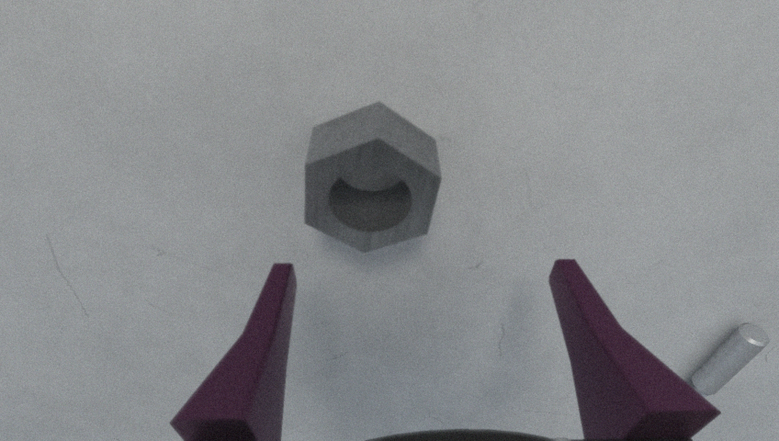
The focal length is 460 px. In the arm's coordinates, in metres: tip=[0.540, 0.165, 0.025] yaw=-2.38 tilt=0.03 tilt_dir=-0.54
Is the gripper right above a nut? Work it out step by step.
Nut: at (371, 147)
Spot straight below the gripper: (418, 208)
Error right in the picture ≈ -0.013 m
Error up in the picture ≈ 0.033 m
Picture right, in the arm's axes = (cos(yaw), sin(yaw)) = (cos(-2.38), sin(-2.38)) = (-0.724, -0.690)
Picture up, in the arm's axes = (-sin(yaw), cos(yaw)) = (0.690, -0.724)
Move = error right * picture right + error up * picture up = -0.013 * (-0.724, -0.690) + 0.033 * (0.690, -0.724) = (0.032, -0.015) m
Target = tip + move = (0.540, 0.165) + (0.032, -0.015) = (0.572, 0.150) m
Distance to move = sqrt(0.032^2 + (-0.015)^2) = 0.035 m
Lined up (within 0.02 m)? 0.035 >= 0.02, so no
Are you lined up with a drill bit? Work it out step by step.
Drill bit: at (729, 358)
Spot straight below the gripper: (418, 208)
Error right in the picture ≈ 0.126 m
Error up in the picture ≈ -0.072 m
Picture right, in the arm's axes = (cos(yaw), sin(yaw)) = (cos(-2.38), sin(-2.38)) = (-0.724, -0.690)
Picture up, in the arm's axes = (-sin(yaw), cos(yaw)) = (0.690, -0.724)
Move = error right * picture right + error up * picture up = 0.126 * (-0.724, -0.690) + (-0.072) * (0.690, -0.724) = (-0.141, -0.035) m
Target = tip + move = (0.540, 0.165) + (-0.141, -0.035) = (0.399, 0.130) m
Distance to move = sqrt((-0.141)^2 + (-0.035)^2) = 0.145 m
Lined up (within 0.02 m)? 0.145 >= 0.02, so no
